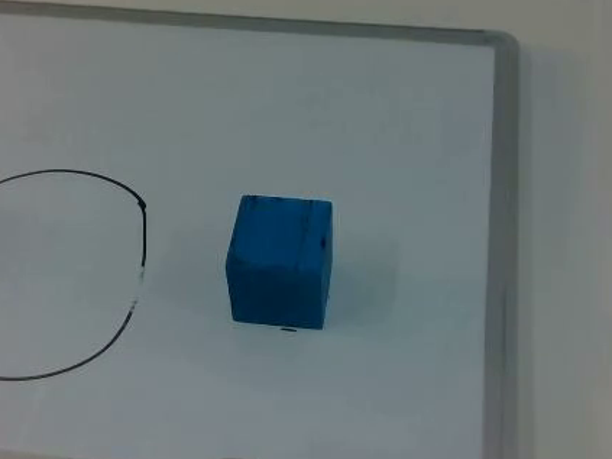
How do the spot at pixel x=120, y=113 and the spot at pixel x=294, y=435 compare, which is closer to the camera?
Between the spot at pixel x=120, y=113 and the spot at pixel x=294, y=435, the one closer to the camera is the spot at pixel x=294, y=435.
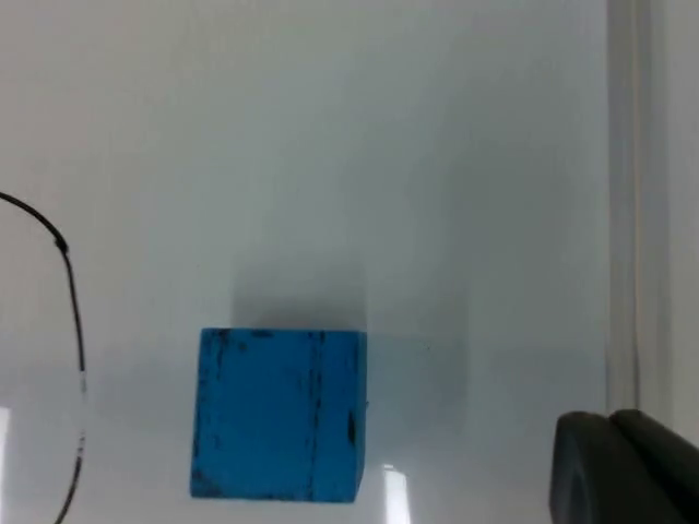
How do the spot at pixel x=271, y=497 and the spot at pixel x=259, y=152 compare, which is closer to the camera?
Between the spot at pixel x=271, y=497 and the spot at pixel x=259, y=152, the one closer to the camera is the spot at pixel x=271, y=497.
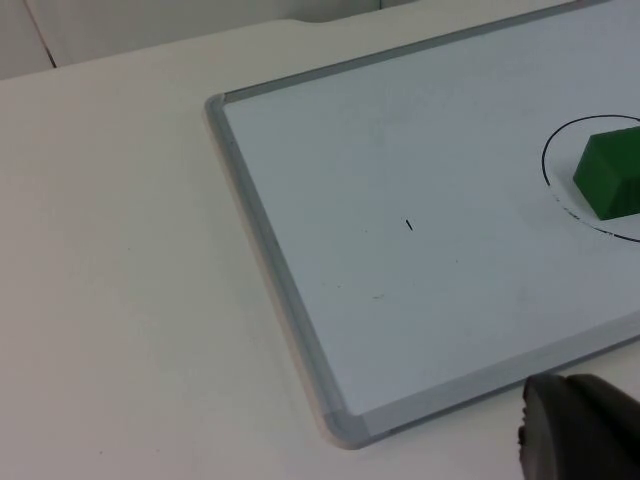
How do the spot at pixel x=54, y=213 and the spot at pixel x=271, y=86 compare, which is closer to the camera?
Between the spot at pixel x=54, y=213 and the spot at pixel x=271, y=86, the one closer to the camera is the spot at pixel x=54, y=213.
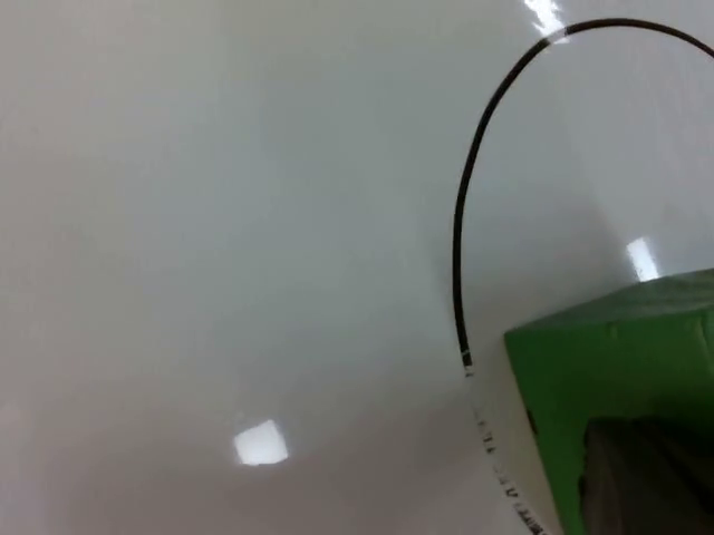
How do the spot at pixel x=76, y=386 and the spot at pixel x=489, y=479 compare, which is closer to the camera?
Between the spot at pixel x=76, y=386 and the spot at pixel x=489, y=479, the one closer to the camera is the spot at pixel x=76, y=386.
